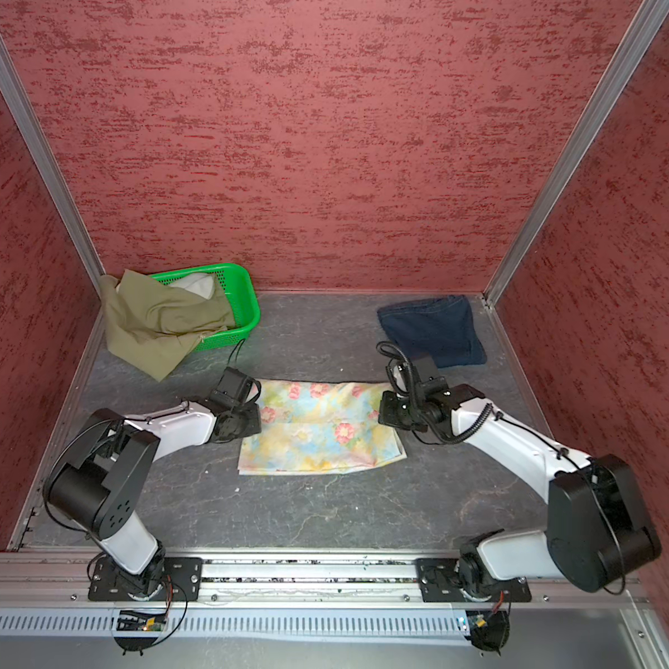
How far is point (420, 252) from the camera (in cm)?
115.8
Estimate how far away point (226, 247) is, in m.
1.14
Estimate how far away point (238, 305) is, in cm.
119.2
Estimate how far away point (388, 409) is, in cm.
80.4
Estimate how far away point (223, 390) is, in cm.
76.0
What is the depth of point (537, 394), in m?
1.07
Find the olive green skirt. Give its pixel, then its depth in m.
(153, 324), 1.141 m
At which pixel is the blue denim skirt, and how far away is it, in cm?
(452, 329), 111.0 cm
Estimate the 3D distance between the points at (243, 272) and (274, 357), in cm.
27.8
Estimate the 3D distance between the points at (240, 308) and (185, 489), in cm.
52.4
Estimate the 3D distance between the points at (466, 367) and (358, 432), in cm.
37.4
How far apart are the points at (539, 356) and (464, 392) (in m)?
0.57
